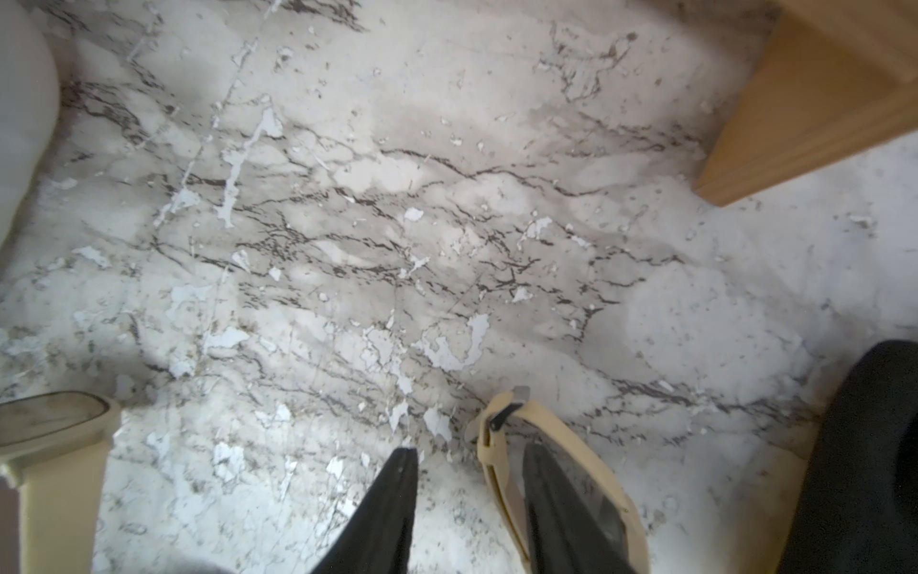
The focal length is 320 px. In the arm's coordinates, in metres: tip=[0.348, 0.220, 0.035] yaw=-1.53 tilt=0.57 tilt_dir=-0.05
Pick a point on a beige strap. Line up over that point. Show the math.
Beige strap: at (533, 413)
Spot straight below the gripper: (458, 438)
Gap right in the picture ≈ 0.027 m
Gap up in the picture ≈ 0.010 m
Picture right, in the arm's axes = (cos(yaw), sin(yaw)) = (cos(-1.53), sin(-1.53)) = (0.041, -0.999)
Picture up, in the arm's axes = (-sin(yaw), cos(yaw)) = (0.999, 0.041)
Move = gap right · picture right + gap up · picture up = 0.027 · (0.041, -0.999) + 0.010 · (0.999, 0.041) = (0.011, -0.027) m
Target = tip + move = (0.348, 0.220) + (0.011, -0.027) = (0.359, 0.193) m
Length of the move = √(0.011² + (-0.027)²) = 0.029 m
Lined up already (within 0.02 m)? 0.029 ≥ 0.02, so no
